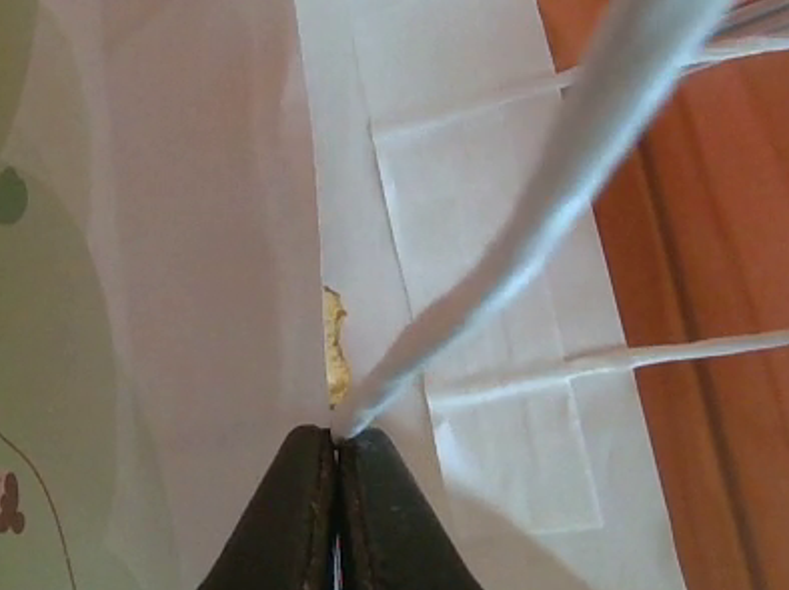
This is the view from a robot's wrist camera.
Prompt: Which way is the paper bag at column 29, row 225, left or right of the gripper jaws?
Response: Left, no doubt.

